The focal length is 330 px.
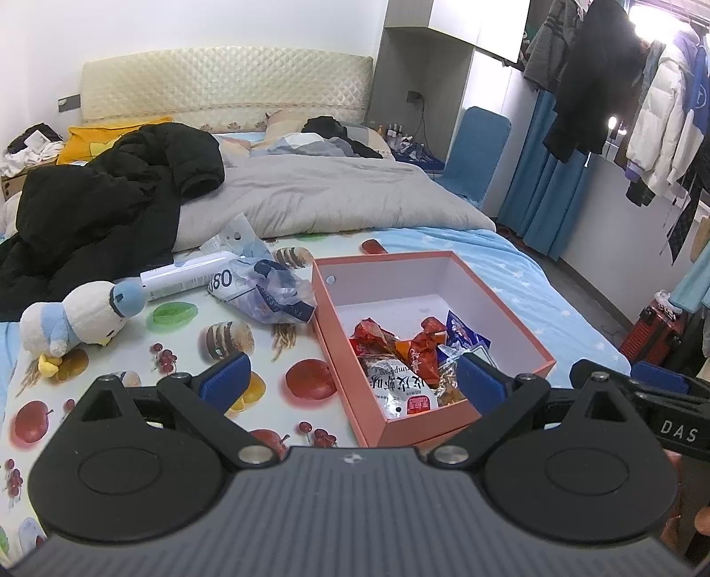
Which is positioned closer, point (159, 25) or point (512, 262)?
point (512, 262)

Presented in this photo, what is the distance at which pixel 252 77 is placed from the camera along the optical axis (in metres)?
1.592

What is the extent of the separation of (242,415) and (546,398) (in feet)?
1.470

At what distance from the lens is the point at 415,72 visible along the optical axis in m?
1.925

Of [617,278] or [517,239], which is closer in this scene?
[617,278]

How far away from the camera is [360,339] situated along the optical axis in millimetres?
566

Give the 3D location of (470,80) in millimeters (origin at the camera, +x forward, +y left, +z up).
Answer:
(1645, -695, 1191)

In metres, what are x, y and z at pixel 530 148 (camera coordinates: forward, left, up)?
(2.097, -1.321, 0.977)

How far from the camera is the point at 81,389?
15.09 inches

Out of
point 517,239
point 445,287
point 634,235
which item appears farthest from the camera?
point 517,239

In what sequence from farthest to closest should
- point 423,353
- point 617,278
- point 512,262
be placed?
point 617,278 > point 512,262 > point 423,353

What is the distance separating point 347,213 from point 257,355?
497 millimetres

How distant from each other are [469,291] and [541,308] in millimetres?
292

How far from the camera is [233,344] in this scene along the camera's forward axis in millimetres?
542

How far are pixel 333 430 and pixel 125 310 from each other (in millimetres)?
388

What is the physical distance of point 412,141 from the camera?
7.020 feet

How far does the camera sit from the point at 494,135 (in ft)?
5.284

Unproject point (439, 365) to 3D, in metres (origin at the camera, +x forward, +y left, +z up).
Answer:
(0.502, -0.134, -0.136)

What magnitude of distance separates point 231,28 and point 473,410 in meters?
2.108

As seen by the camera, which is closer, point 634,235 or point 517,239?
point 634,235

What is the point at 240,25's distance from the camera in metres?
1.421

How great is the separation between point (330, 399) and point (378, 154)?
4.464 ft

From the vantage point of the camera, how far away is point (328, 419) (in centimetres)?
45.8
